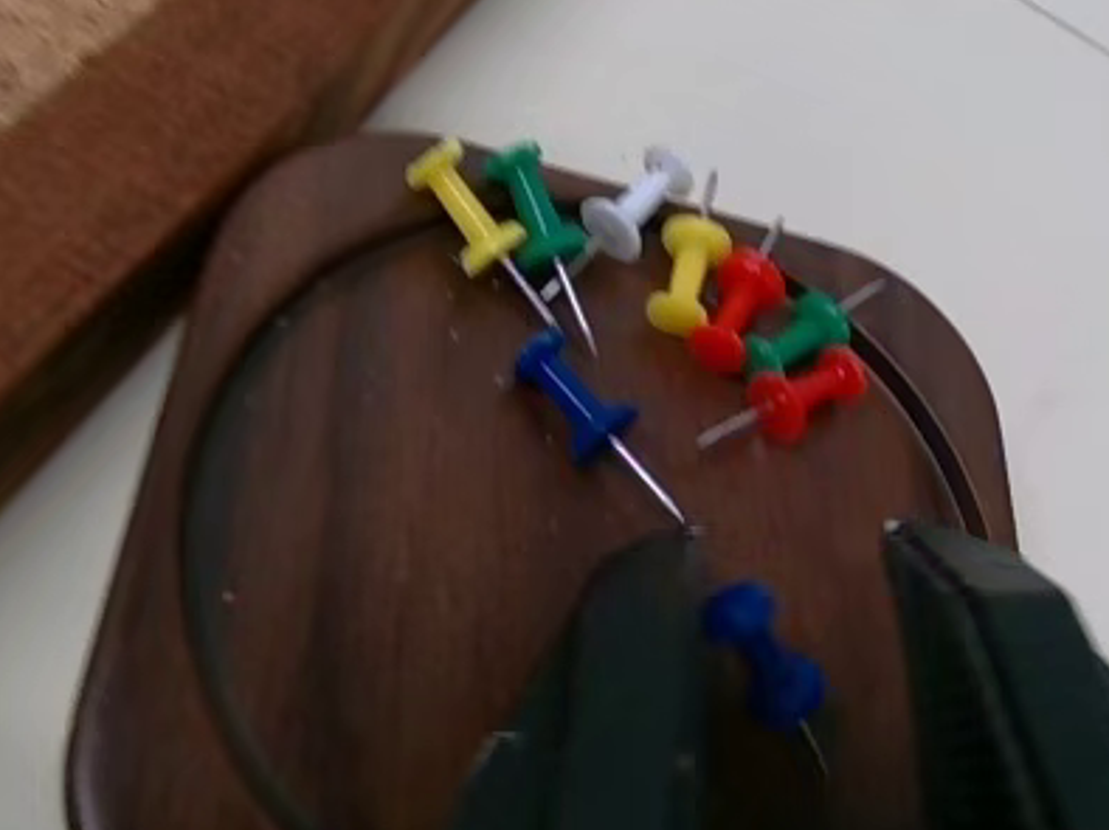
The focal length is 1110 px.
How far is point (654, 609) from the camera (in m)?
0.08
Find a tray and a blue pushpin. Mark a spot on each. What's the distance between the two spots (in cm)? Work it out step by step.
Tray: pixel (358, 631), depth ≈ 10.2 cm
Blue pushpin: pixel (761, 648), depth ≈ 11.1 cm
Difference across the image ≈ 3.8 cm
Depth difference = 11.1 − 10.2 = 0.9 cm
Distance = √(difference across the image² + depth difference²) = √(3.8² + 0.9²) = 3.9 cm
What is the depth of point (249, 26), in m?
0.12
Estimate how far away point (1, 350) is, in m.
0.09
